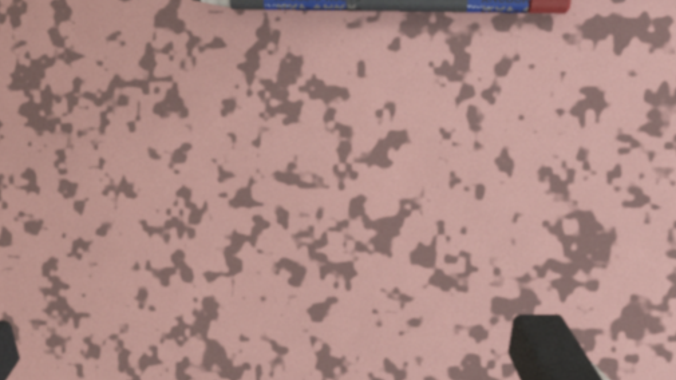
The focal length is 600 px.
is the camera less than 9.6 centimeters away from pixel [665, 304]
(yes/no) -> no
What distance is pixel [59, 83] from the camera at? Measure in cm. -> 25.5
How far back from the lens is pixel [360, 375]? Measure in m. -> 0.238
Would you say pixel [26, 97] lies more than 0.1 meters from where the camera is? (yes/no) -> yes
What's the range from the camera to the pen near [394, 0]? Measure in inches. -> 8.9
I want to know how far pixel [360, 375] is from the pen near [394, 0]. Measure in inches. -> 5.7
